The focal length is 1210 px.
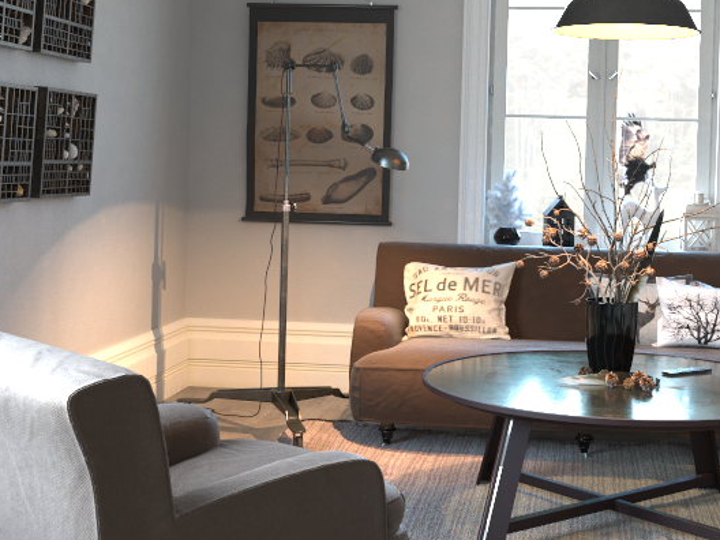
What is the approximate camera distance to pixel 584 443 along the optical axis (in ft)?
16.4

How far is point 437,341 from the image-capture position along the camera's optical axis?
17.0 feet

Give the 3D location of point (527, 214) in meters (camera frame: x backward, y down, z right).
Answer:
(-6.08, -0.28, 0.85)

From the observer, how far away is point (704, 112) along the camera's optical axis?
599 cm

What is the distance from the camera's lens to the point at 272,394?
5.30m

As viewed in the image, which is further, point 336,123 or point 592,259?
point 336,123

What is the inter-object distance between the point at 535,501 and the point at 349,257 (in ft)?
7.52

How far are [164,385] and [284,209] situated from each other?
1.35 meters

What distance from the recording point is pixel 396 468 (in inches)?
187

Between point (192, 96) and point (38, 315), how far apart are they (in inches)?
78.6

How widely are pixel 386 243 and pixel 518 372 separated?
5.49 feet

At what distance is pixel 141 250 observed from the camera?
229 inches

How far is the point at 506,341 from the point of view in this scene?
5.25 metres

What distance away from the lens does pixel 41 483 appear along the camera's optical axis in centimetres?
249

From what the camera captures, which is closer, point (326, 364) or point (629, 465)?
point (629, 465)

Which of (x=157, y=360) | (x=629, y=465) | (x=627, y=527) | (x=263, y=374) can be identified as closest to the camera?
(x=627, y=527)

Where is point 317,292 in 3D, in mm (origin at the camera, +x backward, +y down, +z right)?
(-6374, 114, -220)

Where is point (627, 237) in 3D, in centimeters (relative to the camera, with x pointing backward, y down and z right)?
(-592, -16, 133)

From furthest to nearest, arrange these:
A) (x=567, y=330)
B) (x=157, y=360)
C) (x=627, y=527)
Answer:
(x=157, y=360), (x=567, y=330), (x=627, y=527)

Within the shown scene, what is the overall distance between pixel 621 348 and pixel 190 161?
10.2 feet

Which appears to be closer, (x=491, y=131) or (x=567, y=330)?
(x=567, y=330)

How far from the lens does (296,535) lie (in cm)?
263

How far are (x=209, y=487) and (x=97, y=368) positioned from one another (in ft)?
1.24
